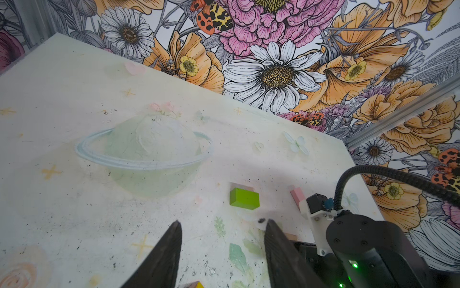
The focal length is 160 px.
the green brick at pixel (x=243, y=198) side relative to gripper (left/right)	right
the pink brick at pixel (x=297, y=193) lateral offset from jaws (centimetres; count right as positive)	20.9
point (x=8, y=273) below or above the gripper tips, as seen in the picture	below
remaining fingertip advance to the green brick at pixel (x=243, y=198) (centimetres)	19.7
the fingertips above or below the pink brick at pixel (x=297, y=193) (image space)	below
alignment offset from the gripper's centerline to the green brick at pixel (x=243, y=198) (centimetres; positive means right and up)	(4.5, -17.8)
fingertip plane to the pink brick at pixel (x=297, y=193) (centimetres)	27.3
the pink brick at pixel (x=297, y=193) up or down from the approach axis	down
